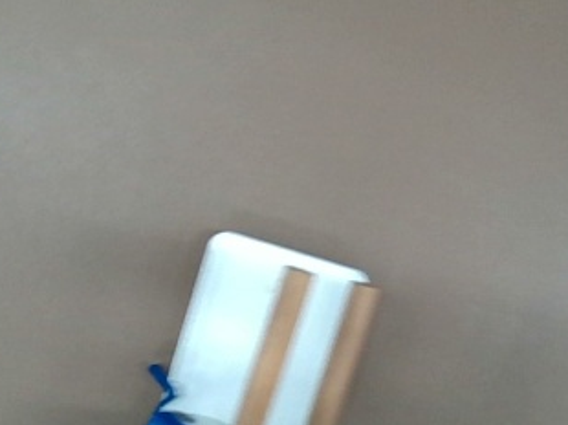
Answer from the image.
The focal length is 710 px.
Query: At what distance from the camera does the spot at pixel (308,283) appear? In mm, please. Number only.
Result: 331
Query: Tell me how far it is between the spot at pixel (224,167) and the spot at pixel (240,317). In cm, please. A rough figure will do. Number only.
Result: 10
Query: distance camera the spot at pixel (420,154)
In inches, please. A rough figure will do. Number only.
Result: 19
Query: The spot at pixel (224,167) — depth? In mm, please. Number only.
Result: 458
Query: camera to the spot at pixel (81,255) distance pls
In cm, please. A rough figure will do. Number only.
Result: 45
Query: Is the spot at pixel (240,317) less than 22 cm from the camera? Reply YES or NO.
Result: NO.
